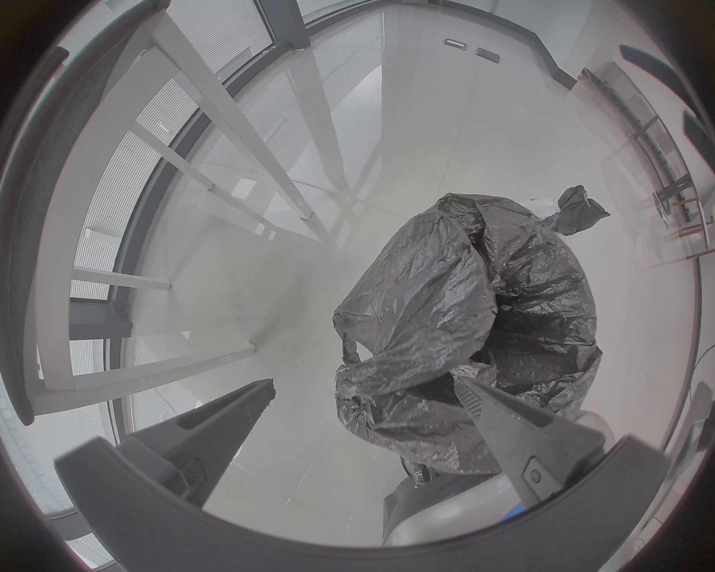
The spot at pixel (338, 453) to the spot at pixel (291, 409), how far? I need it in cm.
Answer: 14.8 cm
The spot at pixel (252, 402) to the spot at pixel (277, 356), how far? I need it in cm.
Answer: 34.9 cm
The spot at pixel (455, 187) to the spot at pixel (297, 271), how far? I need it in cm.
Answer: 40.3 cm
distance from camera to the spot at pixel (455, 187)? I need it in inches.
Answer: The depth is 15.0 in.
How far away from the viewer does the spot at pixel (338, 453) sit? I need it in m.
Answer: That's 0.350 m.
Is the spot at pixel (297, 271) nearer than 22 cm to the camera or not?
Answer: no
